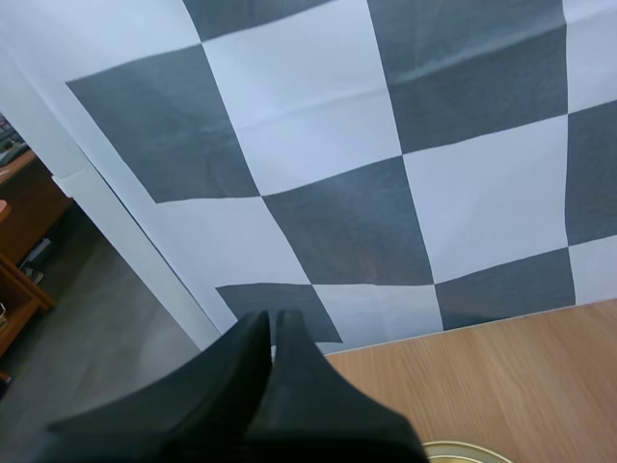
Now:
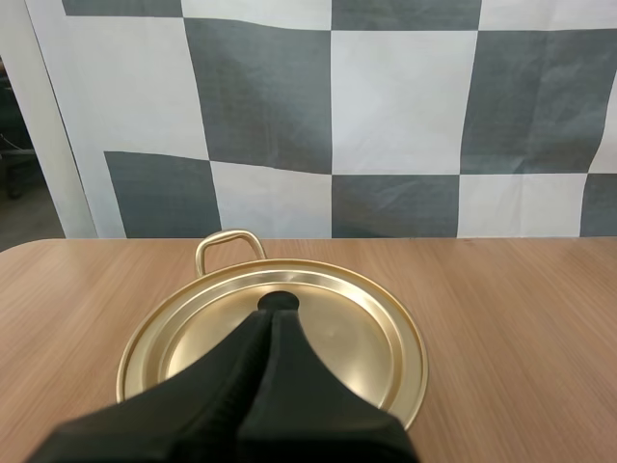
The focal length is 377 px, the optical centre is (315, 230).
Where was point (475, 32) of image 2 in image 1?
[565, 116]
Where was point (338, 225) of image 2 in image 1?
[448, 315]
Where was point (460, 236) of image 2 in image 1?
[579, 303]
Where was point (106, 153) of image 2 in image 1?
[218, 288]
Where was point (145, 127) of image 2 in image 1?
[246, 268]
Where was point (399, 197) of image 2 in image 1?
[506, 282]
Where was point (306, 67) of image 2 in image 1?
[385, 196]
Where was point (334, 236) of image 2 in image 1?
[446, 328]
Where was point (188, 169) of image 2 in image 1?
[292, 291]
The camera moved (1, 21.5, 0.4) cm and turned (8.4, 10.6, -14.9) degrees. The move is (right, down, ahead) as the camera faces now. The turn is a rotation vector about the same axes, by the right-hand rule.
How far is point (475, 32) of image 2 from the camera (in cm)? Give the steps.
In image 1: (565, 116)
Lens distortion: small
Without the rotation = (565, 116) rotated by (-8.4, -10.6, 14.9) degrees = (483, 233)
Disparity in y = 233 - 32 = 201 px
Pixels from centre = 233 - 230 = 3 px
Depth = (focal length * move down - pixels from centre * move ahead) / disparity = (377 * 21.5 - 3 * 0.4) / 201 = (8105.5 - 1.2) / 201 = 8104.3 / 201 = 40.3 cm
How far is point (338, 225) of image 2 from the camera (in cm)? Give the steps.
In image 1: (448, 315)
Lens distortion: small
Without the rotation = (448, 315) rotated by (-8.4, -10.6, 14.9) degrees = (346, 393)
Disparity in y = 393 - 225 = 168 px
Pixels from centre = 393 - 230 = 163 px
Depth = (focal length * move down - pixels from centre * move ahead) / disparity = (377 * 21.5 - 163 * 0.4) / 168 = (8105.5 - 65.2) / 168 = 8040.3 / 168 = 47.9 cm
